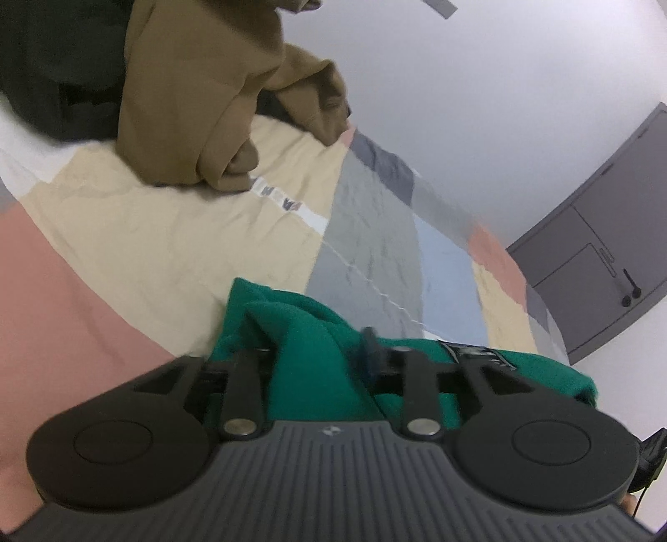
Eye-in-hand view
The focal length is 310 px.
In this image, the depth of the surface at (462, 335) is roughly 424 millimetres.
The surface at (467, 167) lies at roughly 1544 millimetres from the camera.
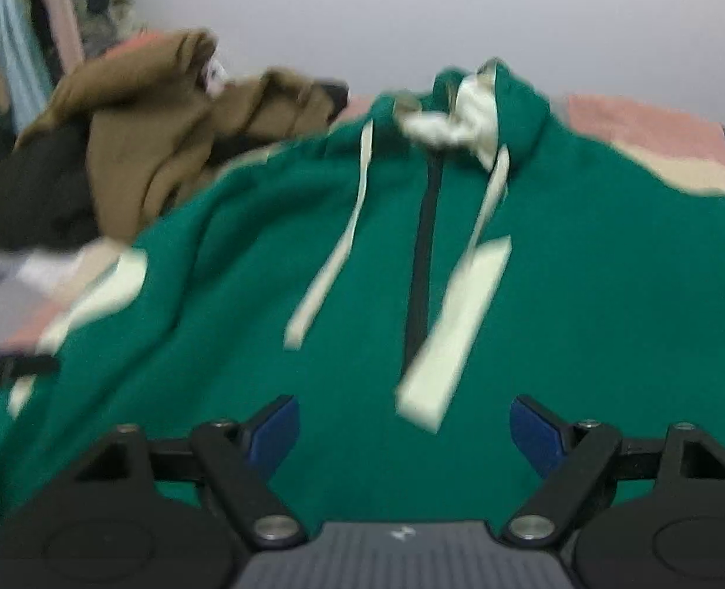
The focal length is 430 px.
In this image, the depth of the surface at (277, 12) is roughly 1488 millimetres.
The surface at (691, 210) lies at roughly 246 millimetres from the camera.
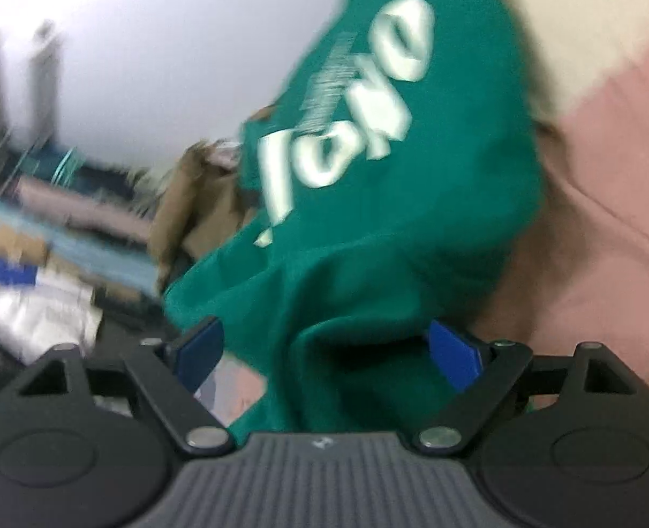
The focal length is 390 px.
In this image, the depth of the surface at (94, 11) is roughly 1417 millimetres.
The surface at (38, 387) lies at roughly 68 millimetres from the camera.
